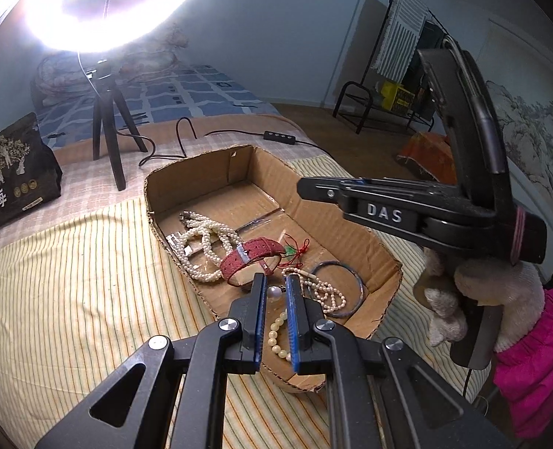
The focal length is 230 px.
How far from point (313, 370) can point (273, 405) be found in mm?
140

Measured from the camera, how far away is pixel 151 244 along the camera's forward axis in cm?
23.6

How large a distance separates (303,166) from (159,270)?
306 millimetres

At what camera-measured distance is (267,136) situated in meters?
0.47

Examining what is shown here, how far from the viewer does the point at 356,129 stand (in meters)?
1.74

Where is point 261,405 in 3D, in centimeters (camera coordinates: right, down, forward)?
(-1.3, 15.9, 15.2)

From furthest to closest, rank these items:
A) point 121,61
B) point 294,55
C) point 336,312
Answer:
1. point 294,55
2. point 121,61
3. point 336,312

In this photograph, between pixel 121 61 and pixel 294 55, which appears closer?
pixel 121 61

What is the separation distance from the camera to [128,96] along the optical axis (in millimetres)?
607

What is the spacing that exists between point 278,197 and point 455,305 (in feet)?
0.84

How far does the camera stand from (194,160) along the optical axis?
0.860ft

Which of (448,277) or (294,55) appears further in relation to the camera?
(294,55)

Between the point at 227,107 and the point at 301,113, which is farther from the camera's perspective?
the point at 301,113

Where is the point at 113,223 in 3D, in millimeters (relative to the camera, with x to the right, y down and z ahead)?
(-209, -1, 236)

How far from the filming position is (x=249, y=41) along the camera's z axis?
123.3cm

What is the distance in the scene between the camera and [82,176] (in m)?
0.28

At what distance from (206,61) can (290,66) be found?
27.57 inches

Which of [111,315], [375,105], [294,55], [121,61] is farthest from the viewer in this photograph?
[375,105]

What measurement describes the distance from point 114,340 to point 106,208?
0.587ft

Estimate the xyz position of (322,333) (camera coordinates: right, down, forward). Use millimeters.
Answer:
(17, 40, 76)

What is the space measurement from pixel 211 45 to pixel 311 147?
1335mm

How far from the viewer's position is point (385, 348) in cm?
6.5

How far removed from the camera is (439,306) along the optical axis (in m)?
0.10
